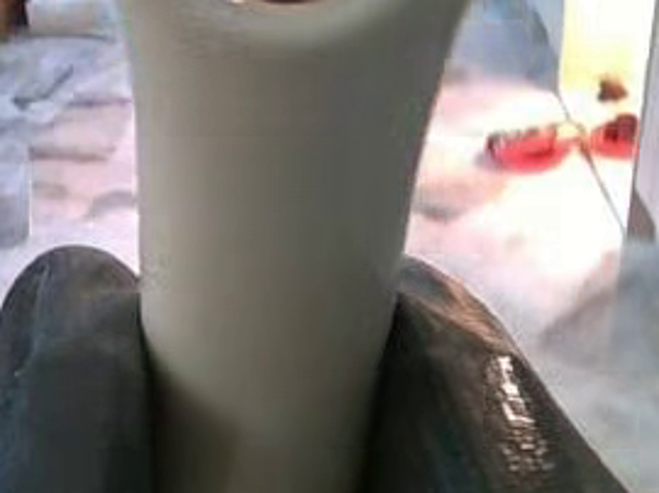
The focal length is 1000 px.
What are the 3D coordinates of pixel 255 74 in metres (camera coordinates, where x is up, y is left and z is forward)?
(0.011, 0.005, 0.063)

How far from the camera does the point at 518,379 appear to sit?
8.3 cm

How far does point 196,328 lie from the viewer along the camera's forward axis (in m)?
0.07

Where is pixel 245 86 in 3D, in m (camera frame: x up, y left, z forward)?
(0.010, 0.005, 0.064)

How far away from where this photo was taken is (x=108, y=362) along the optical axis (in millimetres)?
73

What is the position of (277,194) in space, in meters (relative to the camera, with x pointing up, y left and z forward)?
(0.004, 0.004, 0.068)

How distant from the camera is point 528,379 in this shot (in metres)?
0.08

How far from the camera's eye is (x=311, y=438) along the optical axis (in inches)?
3.26

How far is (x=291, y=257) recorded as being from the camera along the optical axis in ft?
0.23

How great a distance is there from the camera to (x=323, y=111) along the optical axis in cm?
6.5

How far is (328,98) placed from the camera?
0.211 feet

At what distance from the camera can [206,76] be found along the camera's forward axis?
64 mm
